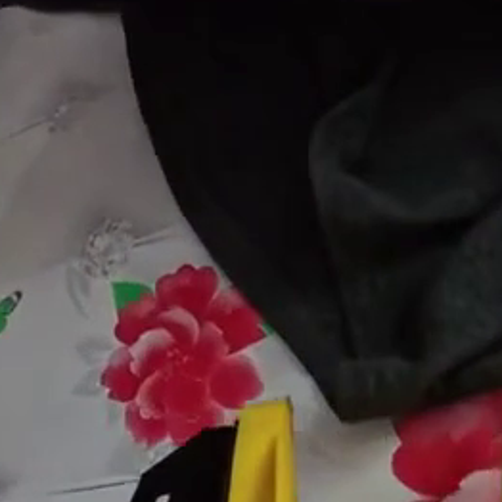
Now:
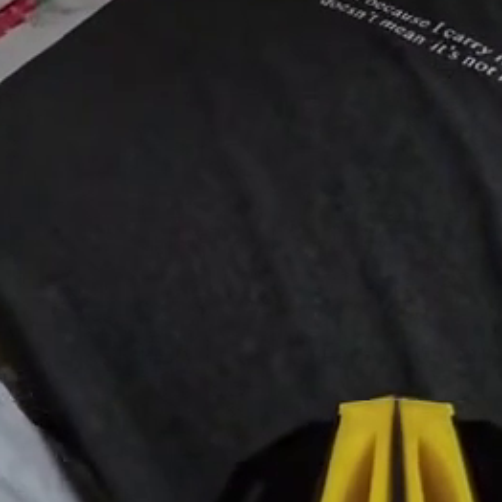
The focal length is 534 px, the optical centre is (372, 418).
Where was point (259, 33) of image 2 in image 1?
[228, 164]
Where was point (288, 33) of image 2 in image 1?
[272, 156]
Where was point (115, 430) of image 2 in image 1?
out of view
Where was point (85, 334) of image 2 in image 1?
out of view
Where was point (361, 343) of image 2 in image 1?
out of view
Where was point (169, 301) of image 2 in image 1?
out of view
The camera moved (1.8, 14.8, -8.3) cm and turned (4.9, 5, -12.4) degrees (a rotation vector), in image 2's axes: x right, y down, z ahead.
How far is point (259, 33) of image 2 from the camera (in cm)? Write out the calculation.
Same point in image 1: (228, 164)
Lens distortion: too large to triangulate
Depth by eye ≈ 29.0 cm
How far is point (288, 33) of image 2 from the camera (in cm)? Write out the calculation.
Same point in image 1: (272, 156)
Lens distortion: too large to triangulate
Depth by eye ≈ 28.8 cm
